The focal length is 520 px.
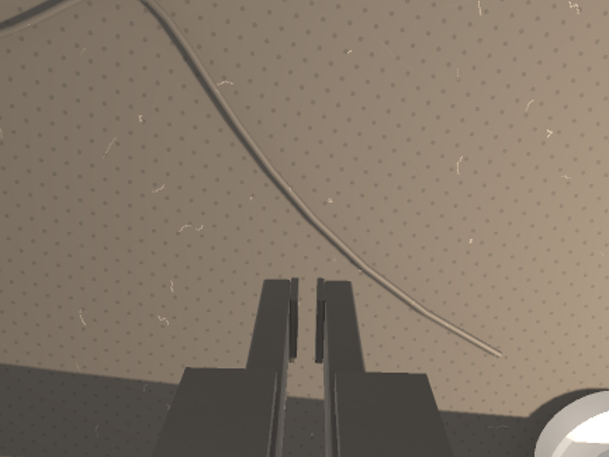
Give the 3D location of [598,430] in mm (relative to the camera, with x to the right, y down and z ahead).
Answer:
(175, 121, 308)

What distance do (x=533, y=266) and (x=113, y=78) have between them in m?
0.246

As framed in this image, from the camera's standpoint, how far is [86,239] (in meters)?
0.281

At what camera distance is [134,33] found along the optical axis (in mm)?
250

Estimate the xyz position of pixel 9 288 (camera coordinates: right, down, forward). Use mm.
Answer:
(-164, 34, 289)

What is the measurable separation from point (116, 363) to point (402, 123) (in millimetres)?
213

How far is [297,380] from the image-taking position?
314 millimetres

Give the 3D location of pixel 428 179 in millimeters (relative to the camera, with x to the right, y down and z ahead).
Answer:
(66, -26, 277)

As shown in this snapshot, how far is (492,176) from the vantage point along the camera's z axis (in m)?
0.277

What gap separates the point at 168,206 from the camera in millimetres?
277

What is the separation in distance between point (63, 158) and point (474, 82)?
211mm

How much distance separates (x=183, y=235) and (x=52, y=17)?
0.121 m

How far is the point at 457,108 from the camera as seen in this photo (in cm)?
26.6

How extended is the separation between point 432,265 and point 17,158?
22.7 centimetres

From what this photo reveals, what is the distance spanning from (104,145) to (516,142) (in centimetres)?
21.2

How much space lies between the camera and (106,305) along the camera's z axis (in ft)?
0.965

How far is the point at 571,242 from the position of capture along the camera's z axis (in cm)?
29.1

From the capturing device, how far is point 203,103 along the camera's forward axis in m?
0.261
